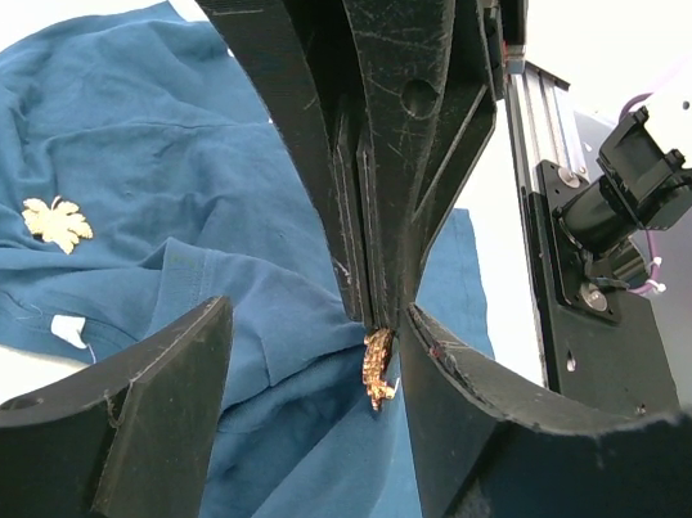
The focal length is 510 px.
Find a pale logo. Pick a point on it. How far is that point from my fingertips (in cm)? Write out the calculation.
Where the fingertips would meet: at (313, 313), depth ~ 14.9 cm
Pale logo: at (57, 224), depth ~ 30.9 cm
Ahead = object depth - fingertip depth = 30.9 - 14.9 = 16.0 cm
Right of the fingertips ~ -16.3 cm
Down from the fingertips ~ -3.6 cm
Total distance = sqrt(ahead**2 + right**2 + down**2) = sqrt(16.0**2 + (-16.3)**2 + (-3.6)**2) = 23.1 cm
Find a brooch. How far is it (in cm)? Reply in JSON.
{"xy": [376, 368], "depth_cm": 16.4}
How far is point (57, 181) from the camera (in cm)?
32.9
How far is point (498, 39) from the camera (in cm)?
13.4
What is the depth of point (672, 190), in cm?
40.8
